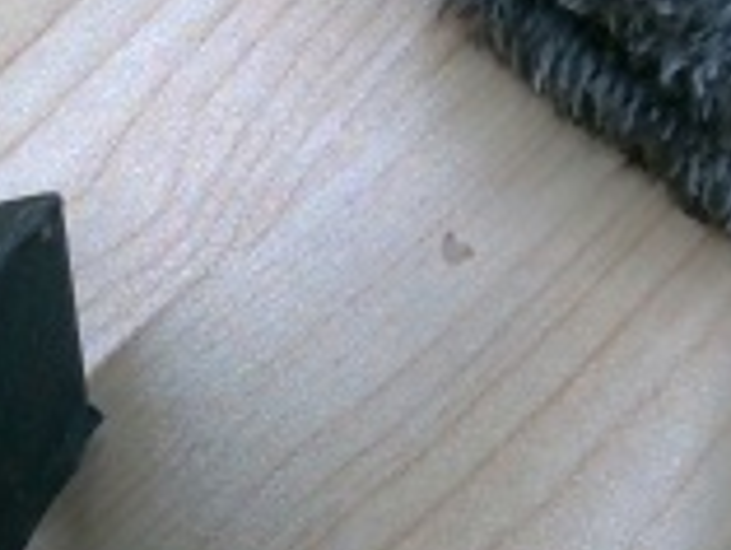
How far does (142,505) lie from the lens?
0.102m

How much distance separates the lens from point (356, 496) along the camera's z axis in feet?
0.335

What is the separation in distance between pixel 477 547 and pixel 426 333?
0.91 inches

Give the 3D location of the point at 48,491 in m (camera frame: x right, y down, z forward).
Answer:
(-0.027, 0.019, 0.088)

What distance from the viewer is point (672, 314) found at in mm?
109

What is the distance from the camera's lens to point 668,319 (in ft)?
0.357

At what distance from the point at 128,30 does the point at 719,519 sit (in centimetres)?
8.8

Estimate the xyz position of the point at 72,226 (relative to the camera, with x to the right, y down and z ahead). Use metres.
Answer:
(-0.033, -0.005, 0.115)

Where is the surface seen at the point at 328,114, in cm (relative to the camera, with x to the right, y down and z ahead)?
(-0.4, -1.9, 12.0)

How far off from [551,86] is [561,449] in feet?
0.130

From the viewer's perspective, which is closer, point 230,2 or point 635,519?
point 635,519

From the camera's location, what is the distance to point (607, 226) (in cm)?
11.2

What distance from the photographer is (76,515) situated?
0.102m

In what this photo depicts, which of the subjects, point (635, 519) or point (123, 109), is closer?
point (635, 519)

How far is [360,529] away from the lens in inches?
3.97

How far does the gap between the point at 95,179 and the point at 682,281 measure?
0.067m

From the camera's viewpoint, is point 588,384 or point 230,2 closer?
point 588,384

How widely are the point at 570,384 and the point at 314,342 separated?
0.090 ft

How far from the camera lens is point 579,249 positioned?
0.112m

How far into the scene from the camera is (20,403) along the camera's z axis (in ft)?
0.275

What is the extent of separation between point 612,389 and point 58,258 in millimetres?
57
